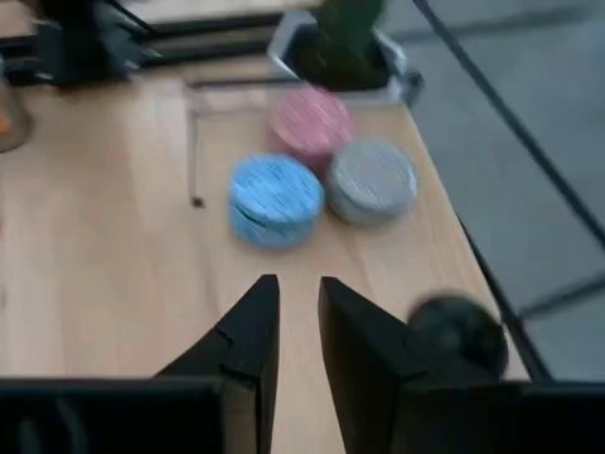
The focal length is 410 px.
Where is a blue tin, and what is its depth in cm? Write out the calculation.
Position in the image: (275, 188)
Edge pixels: (230, 201), (323, 201)
Size in pixels = 323 − 230 = 93 px
True size ≈ 6.0 cm
Depth = focal length × true size ÷ size in pixels = 410 × 6.0 ÷ 93 = 26.5 cm
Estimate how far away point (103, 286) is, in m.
0.412
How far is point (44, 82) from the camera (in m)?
0.509
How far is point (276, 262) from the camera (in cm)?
28.6
